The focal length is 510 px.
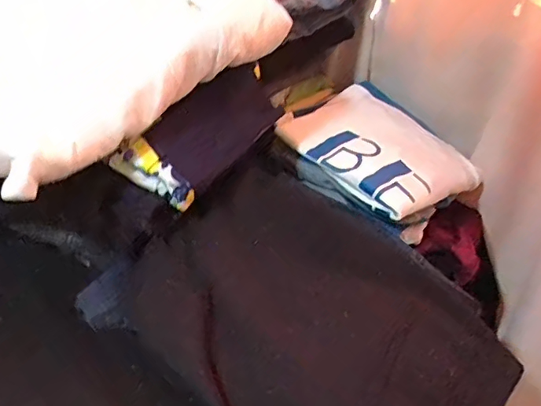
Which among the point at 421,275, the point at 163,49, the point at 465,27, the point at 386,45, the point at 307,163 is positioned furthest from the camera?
the point at 386,45

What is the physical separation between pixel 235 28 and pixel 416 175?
30.2 centimetres

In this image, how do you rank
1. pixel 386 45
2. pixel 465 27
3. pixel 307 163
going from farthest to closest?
pixel 386 45 → pixel 307 163 → pixel 465 27

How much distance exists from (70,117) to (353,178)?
352mm

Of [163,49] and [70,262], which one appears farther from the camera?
[70,262]

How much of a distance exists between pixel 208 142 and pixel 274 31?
155 millimetres

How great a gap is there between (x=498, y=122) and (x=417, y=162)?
0.142 meters

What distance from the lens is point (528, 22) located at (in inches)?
20.18

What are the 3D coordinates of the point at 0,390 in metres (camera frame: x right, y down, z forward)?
(-0.351, 0.244, 0.653)

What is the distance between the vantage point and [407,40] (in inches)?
29.27

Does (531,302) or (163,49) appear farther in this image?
(531,302)

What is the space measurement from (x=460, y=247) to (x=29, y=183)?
1.763 ft

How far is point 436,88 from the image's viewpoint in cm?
75.7

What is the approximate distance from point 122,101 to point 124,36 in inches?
3.00

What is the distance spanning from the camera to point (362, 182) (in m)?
0.635

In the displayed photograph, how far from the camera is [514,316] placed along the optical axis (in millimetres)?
822

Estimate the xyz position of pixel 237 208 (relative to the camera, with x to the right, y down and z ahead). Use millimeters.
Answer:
(-39, 6, 597)

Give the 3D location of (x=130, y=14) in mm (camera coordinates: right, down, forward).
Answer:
(-148, -200, 524)

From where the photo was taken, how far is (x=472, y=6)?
1.899 ft

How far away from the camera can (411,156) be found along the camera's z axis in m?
0.684

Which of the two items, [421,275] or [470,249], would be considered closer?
[421,275]

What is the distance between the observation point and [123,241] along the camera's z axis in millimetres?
555

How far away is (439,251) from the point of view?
70.2 cm
